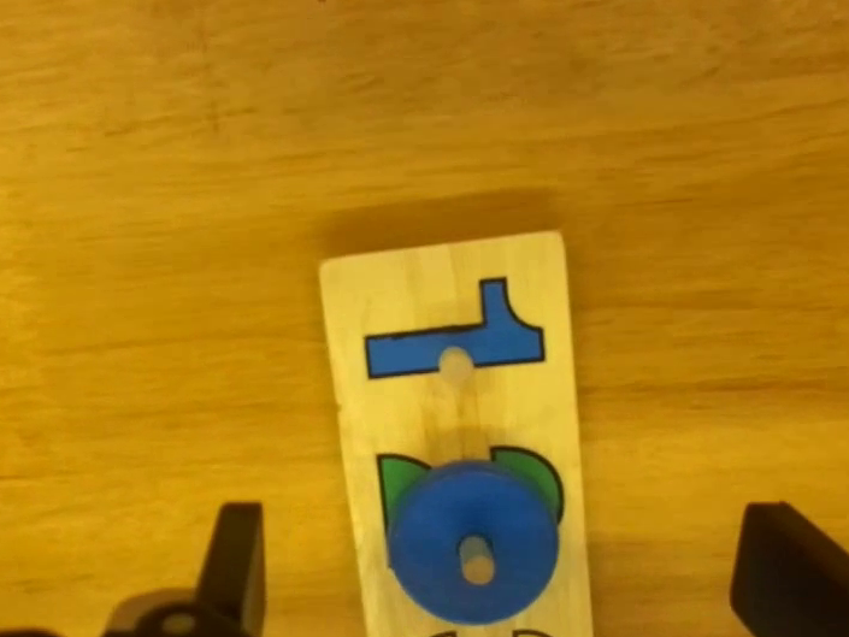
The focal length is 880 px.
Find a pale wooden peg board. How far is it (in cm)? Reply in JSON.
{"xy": [401, 290], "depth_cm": 19.9}
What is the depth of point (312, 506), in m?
0.219
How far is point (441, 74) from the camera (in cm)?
19.4
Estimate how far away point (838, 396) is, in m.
0.205
